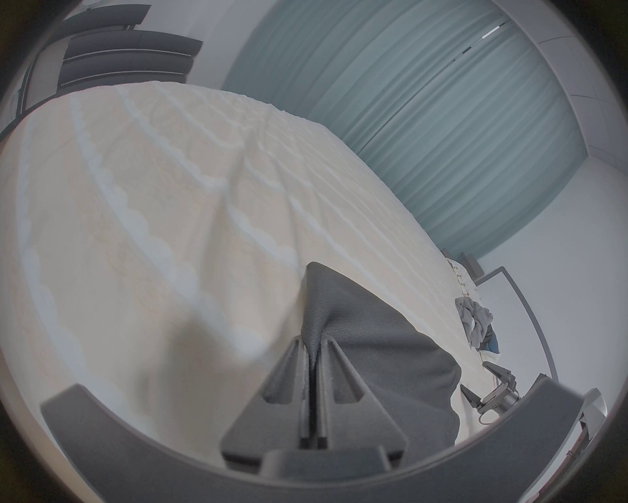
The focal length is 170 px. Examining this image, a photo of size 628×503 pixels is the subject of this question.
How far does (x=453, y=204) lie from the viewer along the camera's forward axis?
1.24 m

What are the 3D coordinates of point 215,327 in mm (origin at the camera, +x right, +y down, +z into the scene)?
(-56, 43, 84)

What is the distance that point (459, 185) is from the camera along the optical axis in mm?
1132

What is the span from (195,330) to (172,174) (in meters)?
0.13

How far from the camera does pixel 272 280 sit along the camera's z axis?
0.417 feet

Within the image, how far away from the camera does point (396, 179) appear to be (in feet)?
4.27

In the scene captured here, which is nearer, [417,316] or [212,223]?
[212,223]

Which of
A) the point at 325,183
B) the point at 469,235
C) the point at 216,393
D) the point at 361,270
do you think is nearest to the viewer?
the point at 216,393

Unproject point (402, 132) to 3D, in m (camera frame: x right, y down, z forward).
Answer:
(0.710, -0.950, 1.082)

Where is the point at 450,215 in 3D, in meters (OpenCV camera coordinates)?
(1.275, -0.338, 1.295)

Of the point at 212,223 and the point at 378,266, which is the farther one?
the point at 378,266

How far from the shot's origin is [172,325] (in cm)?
6.8

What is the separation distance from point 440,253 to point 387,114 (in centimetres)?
117.2

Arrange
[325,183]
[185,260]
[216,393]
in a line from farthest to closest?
[325,183], [185,260], [216,393]

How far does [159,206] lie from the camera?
0.302ft

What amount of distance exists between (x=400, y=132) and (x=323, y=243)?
4.805 ft

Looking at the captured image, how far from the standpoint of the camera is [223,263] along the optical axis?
0.11m

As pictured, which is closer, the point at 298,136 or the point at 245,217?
the point at 245,217

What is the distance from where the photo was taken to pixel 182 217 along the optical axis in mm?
100

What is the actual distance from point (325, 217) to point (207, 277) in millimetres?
173

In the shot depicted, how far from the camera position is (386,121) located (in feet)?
3.53

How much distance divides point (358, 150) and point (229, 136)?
54.09 inches

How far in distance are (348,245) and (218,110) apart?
0.32m
